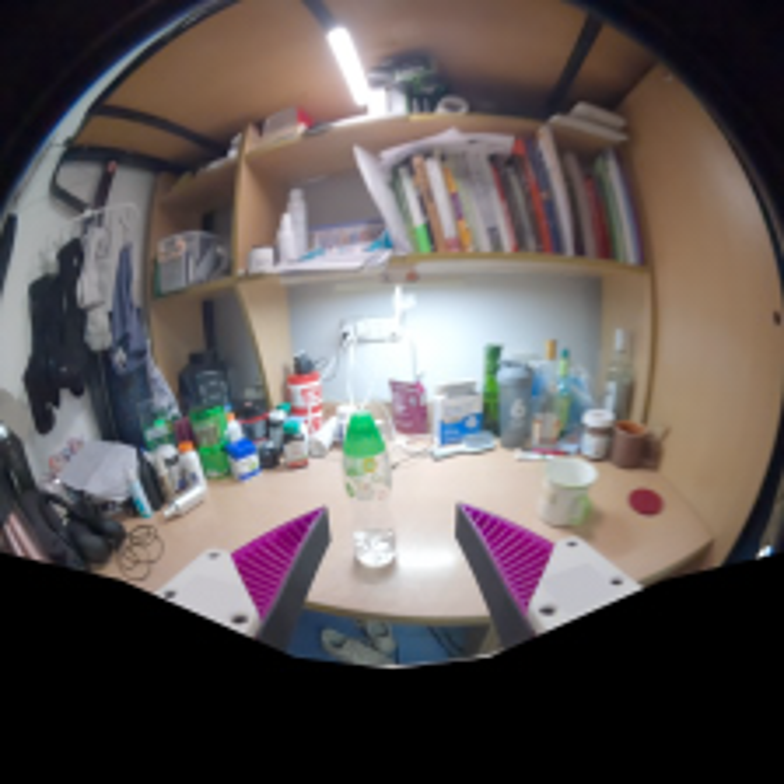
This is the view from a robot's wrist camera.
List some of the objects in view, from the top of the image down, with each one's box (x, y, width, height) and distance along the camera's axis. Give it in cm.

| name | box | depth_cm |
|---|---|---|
| book | [536, 126, 38, 130] | 43.6 |
| book | [511, 136, 42, 116] | 47.0 |
| book | [564, 150, 34, 109] | 45.3 |
| book | [466, 150, 38, 102] | 52.9 |
| book | [410, 154, 38, 98] | 53.6 |
| book | [424, 154, 38, 98] | 51.5 |
| book | [486, 154, 32, 98] | 51.0 |
| book | [444, 154, 46, 98] | 52.8 |
| book | [504, 158, 32, 94] | 54.1 |
| book | [396, 164, 38, 88] | 59.3 |
| book | [584, 172, 28, 87] | 48.8 |
| green bottle | [483, 343, 21, 91] | 79.7 |
| gray water bottle | [497, 354, 35, 94] | 68.0 |
| purple snack bag | [388, 382, 39, 52] | 82.0 |
| clear bottle with green cap | [343, 413, 53, 154] | 35.6 |
| brown mug | [609, 420, 39, 49] | 52.0 |
| white mug | [539, 458, 59, 67] | 40.0 |

